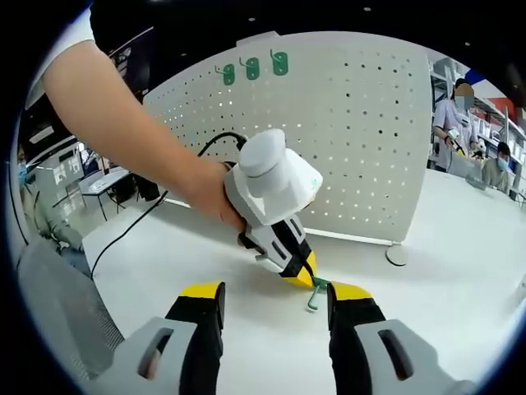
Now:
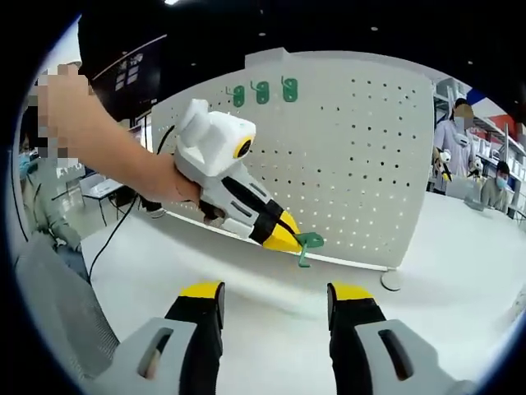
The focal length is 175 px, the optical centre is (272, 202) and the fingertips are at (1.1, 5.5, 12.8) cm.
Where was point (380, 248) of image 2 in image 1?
[384, 221]
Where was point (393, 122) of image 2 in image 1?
[389, 90]
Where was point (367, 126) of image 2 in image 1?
[363, 95]
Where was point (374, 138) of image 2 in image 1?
[370, 106]
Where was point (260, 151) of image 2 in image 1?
[254, 126]
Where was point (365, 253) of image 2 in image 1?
[368, 226]
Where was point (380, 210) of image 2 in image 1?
[382, 180]
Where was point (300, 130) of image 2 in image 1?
[293, 102]
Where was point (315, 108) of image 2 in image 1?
[307, 80]
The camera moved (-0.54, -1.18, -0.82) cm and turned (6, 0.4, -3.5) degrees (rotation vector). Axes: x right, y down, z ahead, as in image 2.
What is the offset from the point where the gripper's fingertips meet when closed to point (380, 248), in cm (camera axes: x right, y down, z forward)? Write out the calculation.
In image 1: (384, 221)
Lens distortion: too large to triangulate
Estimated depth ≈ 27.4 cm
Right of the camera ≈ 20.2 cm
Down from the camera ≈ 8.6 cm
From the fingertips = (right, down, depth) - fingertips = (20.2, 8.6, 27.4) - (1.1, 5.5, 12.8) = (19.1, 3.1, 14.6) cm
Would the fingertips close on that exact spot? no
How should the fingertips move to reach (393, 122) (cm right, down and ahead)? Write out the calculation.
In image 1: (389, 90)
Lens distortion: too large to triangulate
Estimated depth ≈ 19.9 cm
Right of the camera ≈ 18.4 cm
Down from the camera ≈ -12.3 cm
From the fingertips = (right, down, depth) - fingertips = (18.4, -12.3, 19.9) - (1.1, 5.5, 12.8) = (17.3, -17.8, 7.1) cm
Would the fingertips close on that exact spot? no
